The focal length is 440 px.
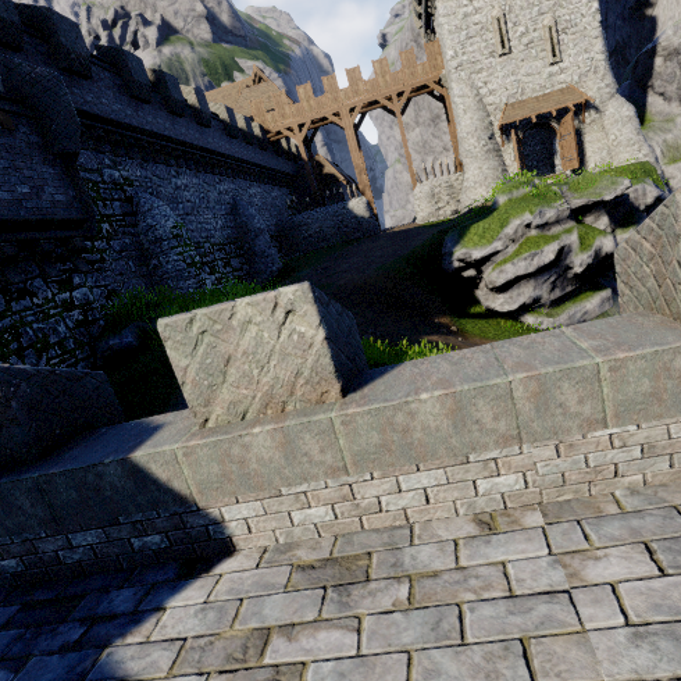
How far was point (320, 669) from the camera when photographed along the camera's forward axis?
255 cm

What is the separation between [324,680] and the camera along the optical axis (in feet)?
8.13

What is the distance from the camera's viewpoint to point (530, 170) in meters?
37.5

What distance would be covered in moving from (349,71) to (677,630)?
38365mm

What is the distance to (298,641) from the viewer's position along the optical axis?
9.20 feet

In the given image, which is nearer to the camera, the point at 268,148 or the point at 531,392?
the point at 531,392

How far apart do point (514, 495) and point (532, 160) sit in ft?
134

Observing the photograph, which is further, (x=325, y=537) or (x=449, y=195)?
(x=449, y=195)

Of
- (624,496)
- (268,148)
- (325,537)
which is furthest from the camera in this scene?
(268,148)

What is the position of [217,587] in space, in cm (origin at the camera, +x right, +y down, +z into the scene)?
(-93, 192, 353)

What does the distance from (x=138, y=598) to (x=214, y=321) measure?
7.54 ft

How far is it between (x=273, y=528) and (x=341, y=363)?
58.9 inches

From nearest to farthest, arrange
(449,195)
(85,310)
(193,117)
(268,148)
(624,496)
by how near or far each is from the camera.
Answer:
(624,496) < (85,310) < (193,117) < (449,195) < (268,148)

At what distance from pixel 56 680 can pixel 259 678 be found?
1.52 m

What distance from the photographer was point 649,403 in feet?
9.57

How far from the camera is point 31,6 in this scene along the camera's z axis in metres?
16.2

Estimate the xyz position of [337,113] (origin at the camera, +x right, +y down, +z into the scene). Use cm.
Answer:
(-9, -1818, 3596)

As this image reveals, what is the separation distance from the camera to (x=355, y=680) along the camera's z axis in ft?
7.95

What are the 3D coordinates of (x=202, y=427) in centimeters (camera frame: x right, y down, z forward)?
(-117, 75, 394)

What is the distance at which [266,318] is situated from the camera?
356 centimetres

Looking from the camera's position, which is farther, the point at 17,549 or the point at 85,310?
the point at 85,310

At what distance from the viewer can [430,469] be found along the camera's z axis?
336 cm

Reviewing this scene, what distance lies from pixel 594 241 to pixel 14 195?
20918 millimetres
